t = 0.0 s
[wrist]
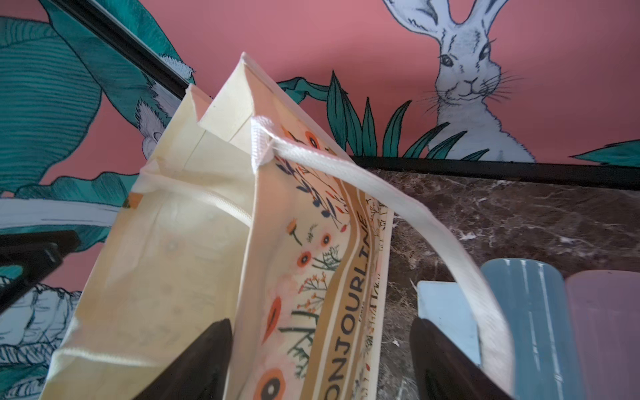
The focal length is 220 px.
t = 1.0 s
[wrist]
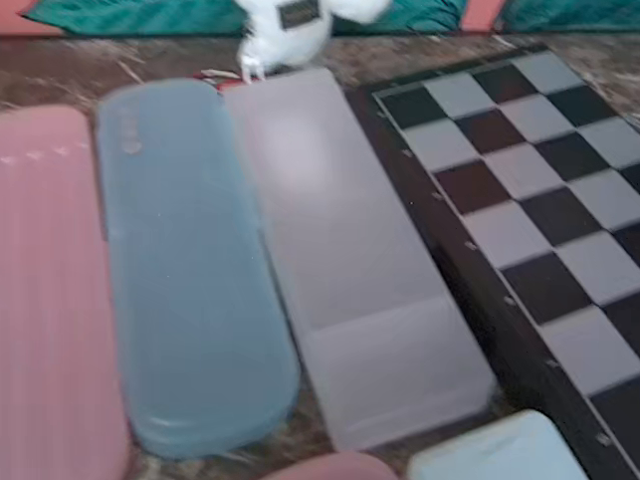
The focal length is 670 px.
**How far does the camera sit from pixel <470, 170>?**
Around 35.7 cm

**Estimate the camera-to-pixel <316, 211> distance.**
Around 34.1 cm

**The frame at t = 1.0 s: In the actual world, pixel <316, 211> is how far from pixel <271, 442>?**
Around 10.6 cm

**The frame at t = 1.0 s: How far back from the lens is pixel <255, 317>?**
Around 30.6 cm

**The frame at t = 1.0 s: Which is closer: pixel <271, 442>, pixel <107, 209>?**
Pixel <271, 442>

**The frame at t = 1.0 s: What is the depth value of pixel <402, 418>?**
Around 28.5 cm

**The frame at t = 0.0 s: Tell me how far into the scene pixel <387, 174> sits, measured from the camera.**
Around 42.1 cm

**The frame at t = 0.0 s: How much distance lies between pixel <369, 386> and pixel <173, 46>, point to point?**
Around 61.6 cm

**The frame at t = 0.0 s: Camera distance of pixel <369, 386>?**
Around 31.6 cm

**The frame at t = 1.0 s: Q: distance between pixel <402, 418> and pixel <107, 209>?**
Around 17.3 cm

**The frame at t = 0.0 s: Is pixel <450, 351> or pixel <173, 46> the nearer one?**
Pixel <450, 351>

